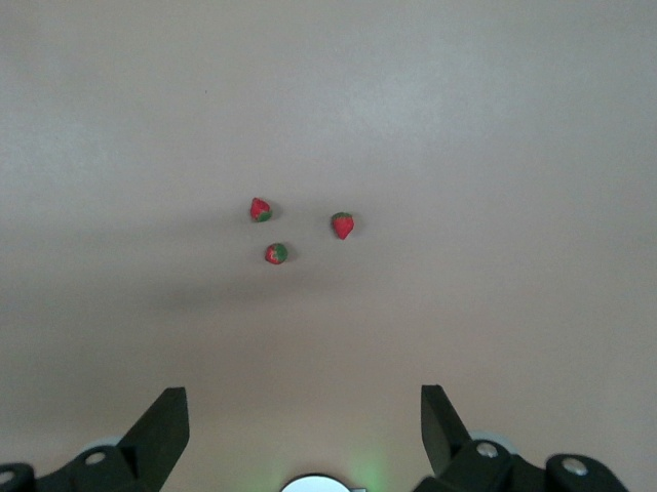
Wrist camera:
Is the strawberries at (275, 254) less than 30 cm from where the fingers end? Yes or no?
No
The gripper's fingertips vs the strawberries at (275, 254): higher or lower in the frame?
Lower
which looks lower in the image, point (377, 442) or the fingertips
Point (377, 442)
